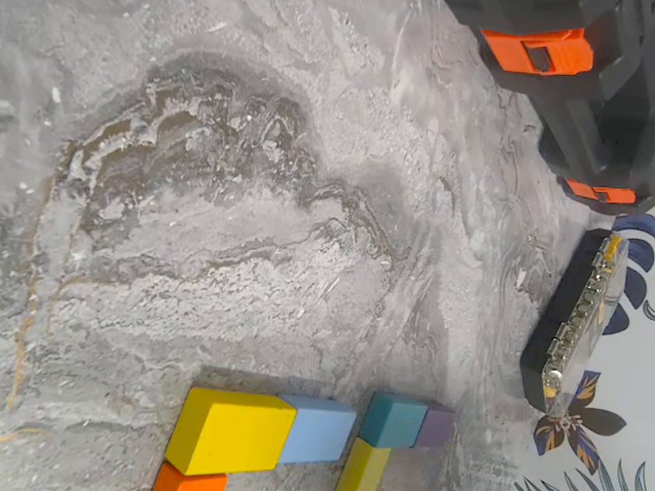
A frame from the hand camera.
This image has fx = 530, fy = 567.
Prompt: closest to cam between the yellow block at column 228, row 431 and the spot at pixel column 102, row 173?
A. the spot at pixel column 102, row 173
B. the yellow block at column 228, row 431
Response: A

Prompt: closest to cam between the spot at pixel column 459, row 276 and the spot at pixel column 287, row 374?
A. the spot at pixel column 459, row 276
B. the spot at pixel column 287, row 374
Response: B

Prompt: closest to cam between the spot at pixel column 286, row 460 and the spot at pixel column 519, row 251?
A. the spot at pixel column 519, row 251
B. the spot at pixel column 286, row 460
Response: B

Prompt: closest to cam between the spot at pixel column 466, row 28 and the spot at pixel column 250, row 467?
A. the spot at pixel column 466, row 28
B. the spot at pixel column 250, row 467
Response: B

